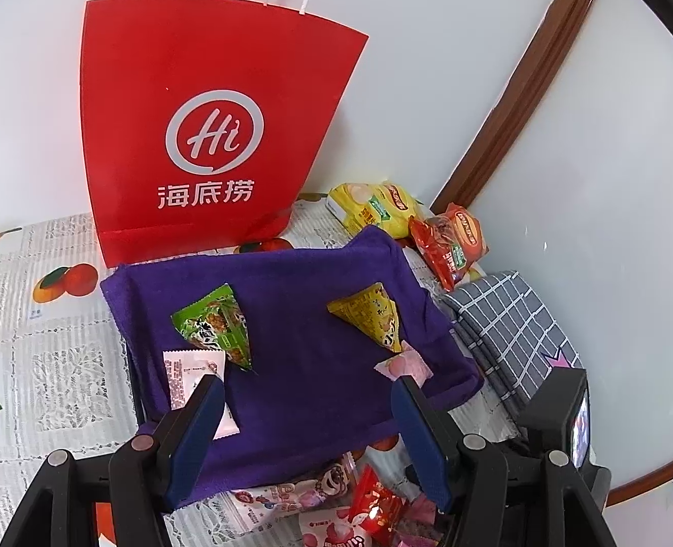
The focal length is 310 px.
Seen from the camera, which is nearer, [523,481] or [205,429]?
[523,481]

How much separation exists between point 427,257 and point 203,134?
0.366m

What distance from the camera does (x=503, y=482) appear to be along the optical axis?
0.055m

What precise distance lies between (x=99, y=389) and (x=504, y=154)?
0.794 meters

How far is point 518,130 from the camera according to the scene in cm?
54.7

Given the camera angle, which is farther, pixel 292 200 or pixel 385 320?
pixel 292 200

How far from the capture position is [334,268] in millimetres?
374

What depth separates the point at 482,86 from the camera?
0.486 metres

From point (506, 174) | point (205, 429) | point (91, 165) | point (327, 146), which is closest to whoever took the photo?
point (205, 429)

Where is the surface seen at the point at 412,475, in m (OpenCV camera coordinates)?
(0.073, 0.179, 0.234)

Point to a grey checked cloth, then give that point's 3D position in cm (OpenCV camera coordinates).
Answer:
(511, 323), at (28.5, 7.5, 44.5)

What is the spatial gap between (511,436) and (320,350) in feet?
0.942

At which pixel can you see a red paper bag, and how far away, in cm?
[206,126], 21.8 cm

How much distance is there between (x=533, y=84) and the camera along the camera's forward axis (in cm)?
46.9

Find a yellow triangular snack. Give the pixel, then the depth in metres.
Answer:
(371, 316), 0.317 metres

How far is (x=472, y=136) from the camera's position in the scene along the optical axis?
60.1 cm

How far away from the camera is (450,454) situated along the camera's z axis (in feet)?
0.225

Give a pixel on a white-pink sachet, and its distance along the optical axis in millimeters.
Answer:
(186, 374), 219 millimeters

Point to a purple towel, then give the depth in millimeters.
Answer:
(303, 334), 311 millimeters

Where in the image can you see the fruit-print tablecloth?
(8, 334)

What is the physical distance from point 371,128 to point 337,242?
20.1 cm

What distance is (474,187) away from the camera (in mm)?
670

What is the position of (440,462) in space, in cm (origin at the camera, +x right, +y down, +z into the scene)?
(2.8, 4.8, 6.7)
